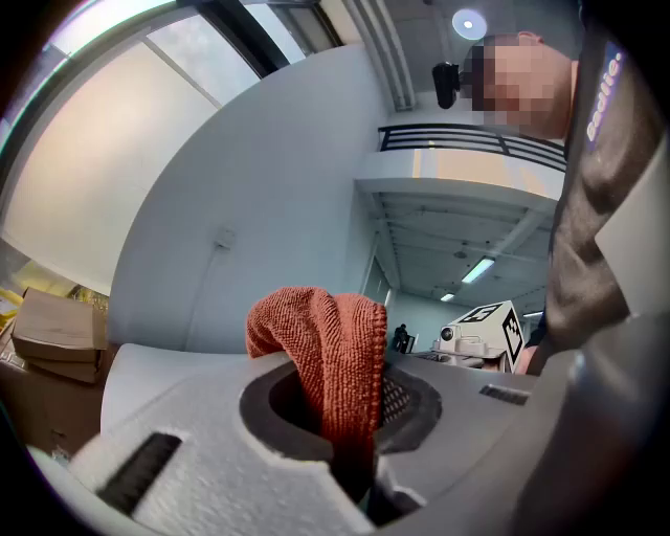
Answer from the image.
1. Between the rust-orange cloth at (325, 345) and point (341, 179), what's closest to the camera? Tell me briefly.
The rust-orange cloth at (325, 345), it seems.
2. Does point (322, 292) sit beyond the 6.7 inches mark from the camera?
No.
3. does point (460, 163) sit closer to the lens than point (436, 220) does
Yes.
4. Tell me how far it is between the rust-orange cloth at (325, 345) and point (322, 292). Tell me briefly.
Looks like 1.3 inches.
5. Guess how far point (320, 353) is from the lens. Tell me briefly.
3.0 inches from the camera.
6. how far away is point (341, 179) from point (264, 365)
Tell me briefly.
About 59.5 inches, straight-line.
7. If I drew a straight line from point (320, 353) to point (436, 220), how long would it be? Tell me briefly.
It comes to 97.5 inches.
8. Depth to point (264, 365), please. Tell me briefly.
The camera is 2.7 inches from point (264, 365).
